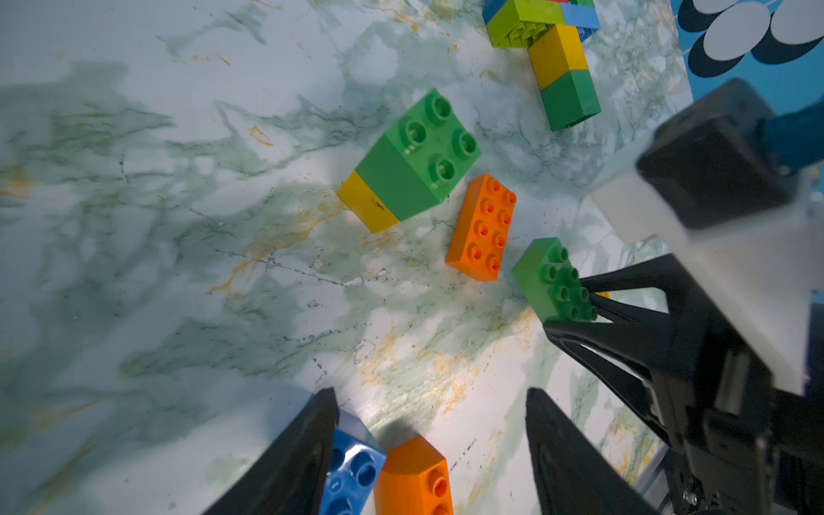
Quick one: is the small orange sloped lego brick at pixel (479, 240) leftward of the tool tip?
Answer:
no
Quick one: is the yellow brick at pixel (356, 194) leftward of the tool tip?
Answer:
yes
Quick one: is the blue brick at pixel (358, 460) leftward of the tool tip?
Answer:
yes
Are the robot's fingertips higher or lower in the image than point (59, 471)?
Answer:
higher
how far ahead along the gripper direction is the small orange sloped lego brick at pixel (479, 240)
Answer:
around 108 mm
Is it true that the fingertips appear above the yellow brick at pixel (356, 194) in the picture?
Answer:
no
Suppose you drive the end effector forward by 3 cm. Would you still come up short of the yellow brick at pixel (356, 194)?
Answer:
yes
